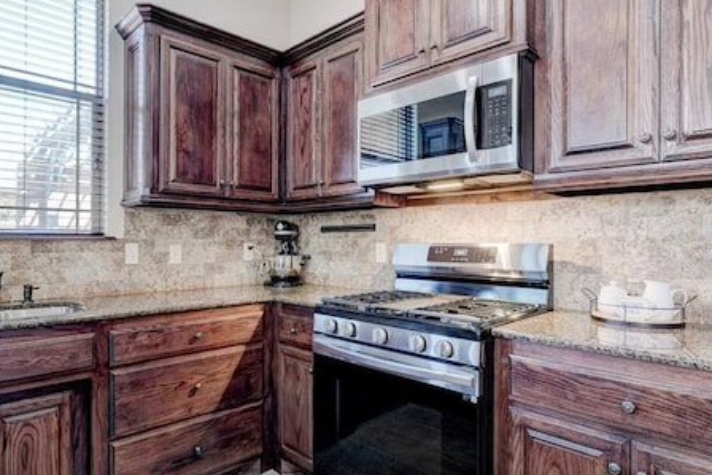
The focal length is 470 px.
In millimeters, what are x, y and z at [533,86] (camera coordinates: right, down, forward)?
(677, -582, 1842)

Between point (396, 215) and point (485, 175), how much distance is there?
0.83 meters

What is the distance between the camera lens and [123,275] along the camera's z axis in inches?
97.5

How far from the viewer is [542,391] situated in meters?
1.51

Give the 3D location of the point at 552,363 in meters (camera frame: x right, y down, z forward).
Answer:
(0.60, 0.39, 1.50)

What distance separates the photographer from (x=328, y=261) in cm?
306

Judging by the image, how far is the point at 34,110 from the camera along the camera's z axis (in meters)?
2.24

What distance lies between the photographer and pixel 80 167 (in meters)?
2.39

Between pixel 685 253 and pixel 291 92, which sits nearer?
pixel 685 253

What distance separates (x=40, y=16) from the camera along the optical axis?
2.26 metres

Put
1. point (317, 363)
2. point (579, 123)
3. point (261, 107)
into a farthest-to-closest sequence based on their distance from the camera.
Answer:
point (261, 107)
point (317, 363)
point (579, 123)

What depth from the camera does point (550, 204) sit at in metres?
2.11

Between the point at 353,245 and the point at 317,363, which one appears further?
the point at 353,245

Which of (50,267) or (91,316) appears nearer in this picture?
(91,316)

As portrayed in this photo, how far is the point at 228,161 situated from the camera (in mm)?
2621

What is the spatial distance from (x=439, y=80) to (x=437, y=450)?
57.3 inches

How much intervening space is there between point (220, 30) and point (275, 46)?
2.82ft

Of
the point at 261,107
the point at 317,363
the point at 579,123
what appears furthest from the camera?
the point at 261,107

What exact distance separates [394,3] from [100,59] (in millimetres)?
1611

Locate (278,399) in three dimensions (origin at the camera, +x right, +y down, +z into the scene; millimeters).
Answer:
(-418, 868, 2477)

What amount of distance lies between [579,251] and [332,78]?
1.54 m

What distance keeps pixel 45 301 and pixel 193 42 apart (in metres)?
1.54

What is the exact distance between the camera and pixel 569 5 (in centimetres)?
175
